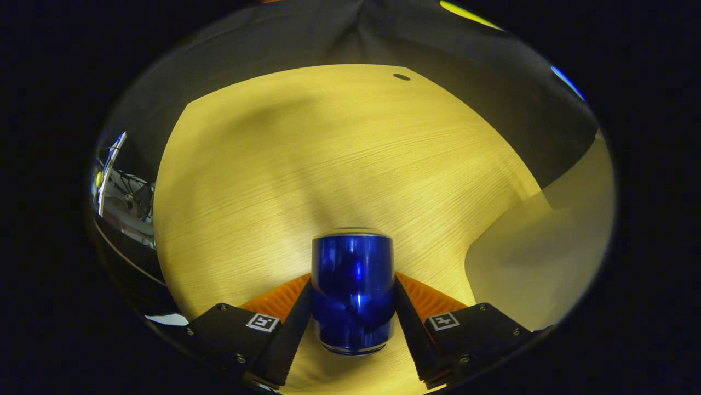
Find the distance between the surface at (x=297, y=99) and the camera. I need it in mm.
238
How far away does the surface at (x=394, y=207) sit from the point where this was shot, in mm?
176
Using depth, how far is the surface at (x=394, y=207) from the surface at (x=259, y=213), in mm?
133
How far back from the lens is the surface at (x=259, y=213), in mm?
161
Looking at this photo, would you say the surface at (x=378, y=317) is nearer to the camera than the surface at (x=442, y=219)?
yes
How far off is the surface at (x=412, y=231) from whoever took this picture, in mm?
169
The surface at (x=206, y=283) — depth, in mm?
129
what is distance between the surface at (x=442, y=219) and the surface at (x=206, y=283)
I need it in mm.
263
